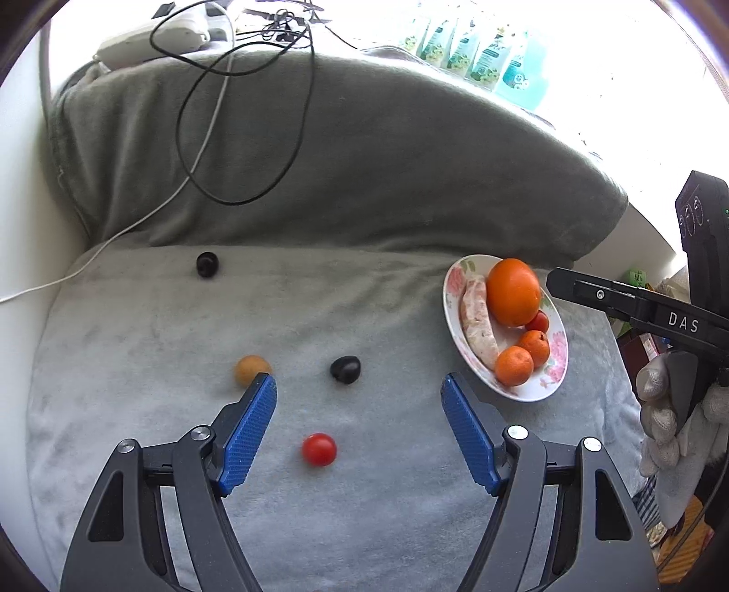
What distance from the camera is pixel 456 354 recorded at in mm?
264

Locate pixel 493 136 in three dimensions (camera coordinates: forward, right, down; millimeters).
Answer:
(232, 140, -172)

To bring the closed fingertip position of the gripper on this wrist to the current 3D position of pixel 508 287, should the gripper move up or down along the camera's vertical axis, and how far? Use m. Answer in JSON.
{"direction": "up", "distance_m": 0.049}

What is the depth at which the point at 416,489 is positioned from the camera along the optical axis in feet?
0.604

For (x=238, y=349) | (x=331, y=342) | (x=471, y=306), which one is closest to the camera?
(x=238, y=349)

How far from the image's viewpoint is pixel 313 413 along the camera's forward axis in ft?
0.673

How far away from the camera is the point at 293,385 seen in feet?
0.702

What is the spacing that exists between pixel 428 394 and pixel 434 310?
91 mm

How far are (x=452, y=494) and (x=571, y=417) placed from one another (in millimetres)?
191

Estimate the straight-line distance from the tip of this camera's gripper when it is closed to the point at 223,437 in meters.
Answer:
0.074

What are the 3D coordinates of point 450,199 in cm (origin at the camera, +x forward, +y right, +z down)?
(30.0, 10.6, -11.9)

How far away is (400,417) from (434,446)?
40 mm

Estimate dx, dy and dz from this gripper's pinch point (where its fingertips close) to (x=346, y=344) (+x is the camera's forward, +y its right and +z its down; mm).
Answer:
(114, -11, 3)

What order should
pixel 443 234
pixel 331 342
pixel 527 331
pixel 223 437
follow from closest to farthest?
pixel 223 437 → pixel 331 342 → pixel 527 331 → pixel 443 234

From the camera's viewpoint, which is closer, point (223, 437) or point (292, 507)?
point (223, 437)

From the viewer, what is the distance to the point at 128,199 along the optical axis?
220mm

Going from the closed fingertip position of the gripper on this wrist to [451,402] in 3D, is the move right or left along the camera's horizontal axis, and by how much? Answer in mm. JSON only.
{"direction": "right", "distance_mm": 35}

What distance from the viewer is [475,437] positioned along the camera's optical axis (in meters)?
0.074

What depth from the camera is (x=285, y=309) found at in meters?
0.249

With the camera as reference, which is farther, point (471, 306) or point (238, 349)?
point (471, 306)

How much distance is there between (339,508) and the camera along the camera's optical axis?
0.166m

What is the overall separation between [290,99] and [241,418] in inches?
9.26

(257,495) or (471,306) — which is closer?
(257,495)

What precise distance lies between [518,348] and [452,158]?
201 mm

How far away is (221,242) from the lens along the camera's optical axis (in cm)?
29.7

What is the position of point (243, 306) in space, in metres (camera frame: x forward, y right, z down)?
(0.240, -0.105, 0.005)

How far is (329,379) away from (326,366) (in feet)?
0.038
